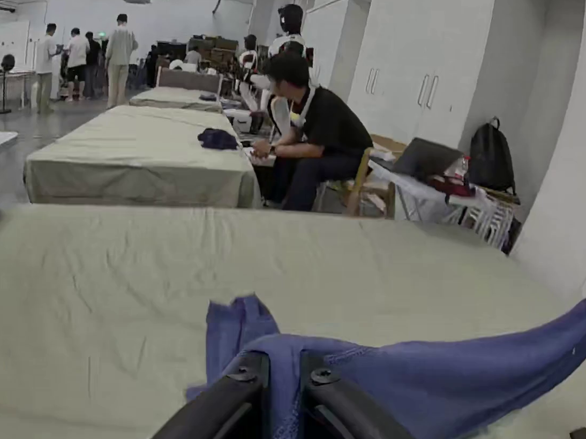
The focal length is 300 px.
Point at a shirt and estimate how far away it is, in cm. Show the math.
Pixel: (331, 127)
Endpoints: (304, 102), (355, 154)
Size in pixels = √((355 − 304)² + (154 − 102)²) = 73 px
Actual size ≈ 40.8 cm
Depth = focal length × actual size / size in pixels = 300 × 40.8 / 73 = 167.7 cm
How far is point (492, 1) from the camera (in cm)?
138.0
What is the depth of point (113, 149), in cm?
133.2
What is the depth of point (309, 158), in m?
1.636
